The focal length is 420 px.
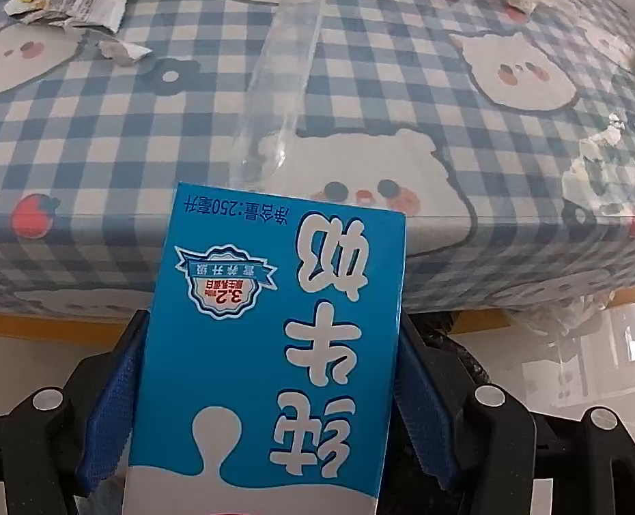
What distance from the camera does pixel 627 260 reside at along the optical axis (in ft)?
0.875

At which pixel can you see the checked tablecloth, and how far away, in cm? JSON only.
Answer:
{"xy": [66, 150], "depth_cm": 17.0}

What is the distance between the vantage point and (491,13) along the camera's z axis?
0.891 ft

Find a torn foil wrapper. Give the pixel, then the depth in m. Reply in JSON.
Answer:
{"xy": [73, 0], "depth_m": 0.189}

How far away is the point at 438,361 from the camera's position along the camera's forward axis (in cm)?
9.3

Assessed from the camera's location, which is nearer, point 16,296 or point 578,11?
point 16,296

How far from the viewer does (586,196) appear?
0.209 m

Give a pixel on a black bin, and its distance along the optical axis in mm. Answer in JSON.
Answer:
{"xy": [448, 477], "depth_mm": 68}

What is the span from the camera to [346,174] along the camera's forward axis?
0.187m

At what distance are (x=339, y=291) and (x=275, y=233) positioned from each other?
2.2 cm

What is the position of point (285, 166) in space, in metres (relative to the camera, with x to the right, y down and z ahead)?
(-0.014, -0.040, 0.184)

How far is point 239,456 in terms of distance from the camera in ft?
0.296

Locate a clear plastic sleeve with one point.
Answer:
(285, 61)

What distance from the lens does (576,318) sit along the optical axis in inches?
17.87

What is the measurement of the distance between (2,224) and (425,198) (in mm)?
196

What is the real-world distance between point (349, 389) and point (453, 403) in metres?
0.027

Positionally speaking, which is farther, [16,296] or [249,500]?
[16,296]

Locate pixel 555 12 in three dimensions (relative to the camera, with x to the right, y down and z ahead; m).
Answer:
(0.235, -0.220, 0.301)

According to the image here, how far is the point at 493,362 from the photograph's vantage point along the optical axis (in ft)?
2.176

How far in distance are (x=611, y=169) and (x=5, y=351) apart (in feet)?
2.569

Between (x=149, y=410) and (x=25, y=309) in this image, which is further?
(x=25, y=309)
